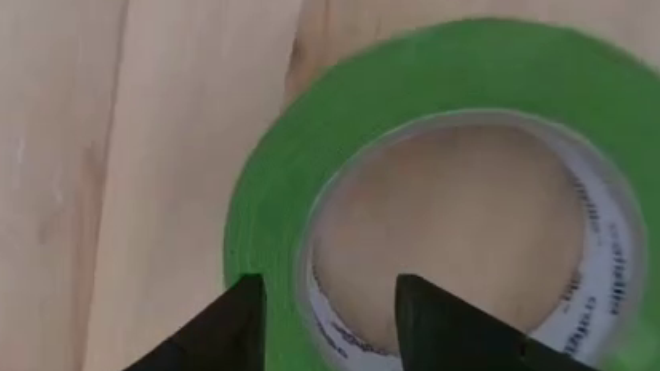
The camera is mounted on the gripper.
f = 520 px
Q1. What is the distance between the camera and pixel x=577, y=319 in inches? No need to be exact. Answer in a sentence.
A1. From the look of it, pixel x=577, y=319 is 6 in from the camera.

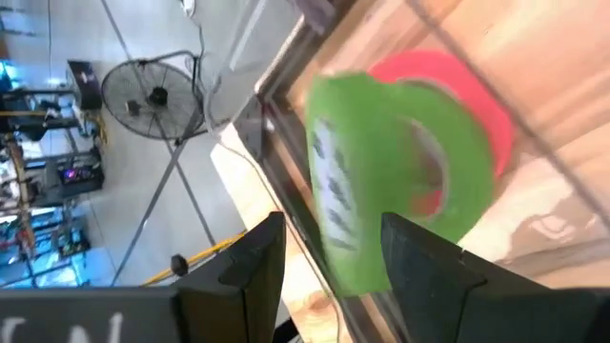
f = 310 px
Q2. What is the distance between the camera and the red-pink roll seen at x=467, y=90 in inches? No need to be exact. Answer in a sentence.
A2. From the look of it, the red-pink roll seen at x=467, y=90 is 8 in from the camera.

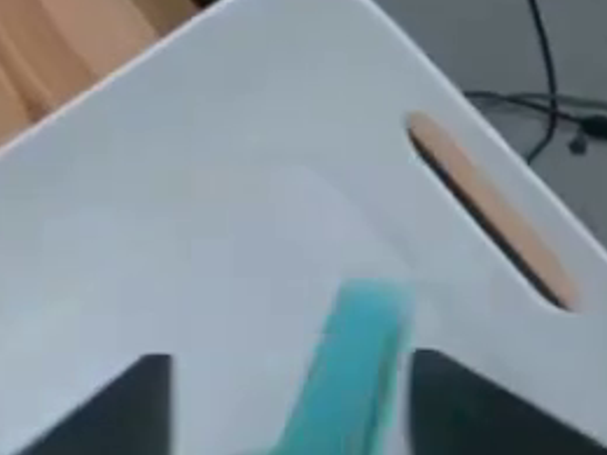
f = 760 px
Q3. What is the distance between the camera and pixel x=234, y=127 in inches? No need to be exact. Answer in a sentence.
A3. From the look of it, pixel x=234, y=127 is 8 in from the camera.

